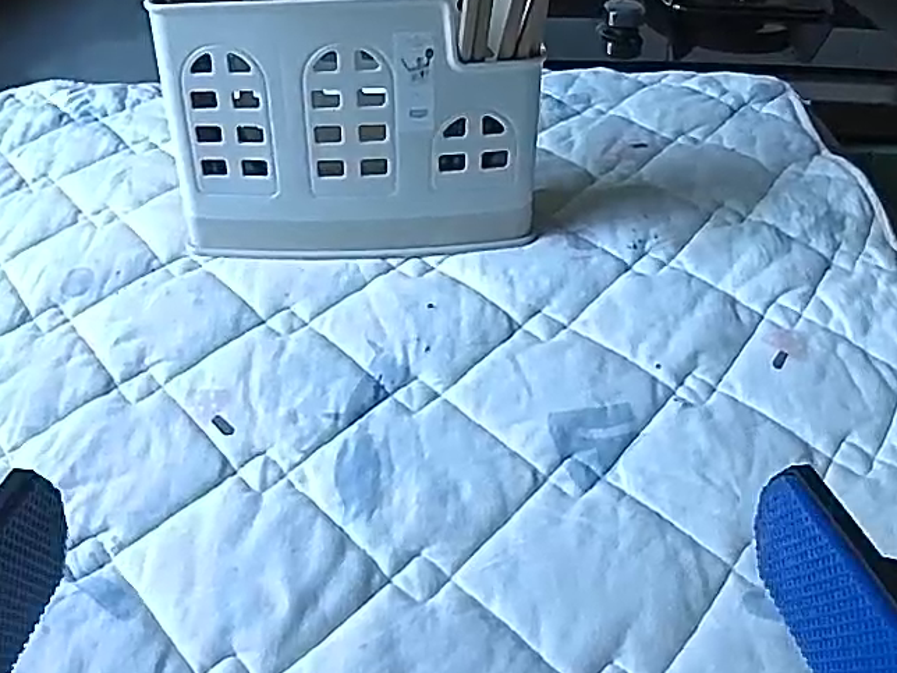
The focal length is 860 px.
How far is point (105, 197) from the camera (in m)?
0.52
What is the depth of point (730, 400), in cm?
35.5
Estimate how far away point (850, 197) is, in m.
0.48
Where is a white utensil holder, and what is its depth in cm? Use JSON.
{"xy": [333, 121], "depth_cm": 42.0}
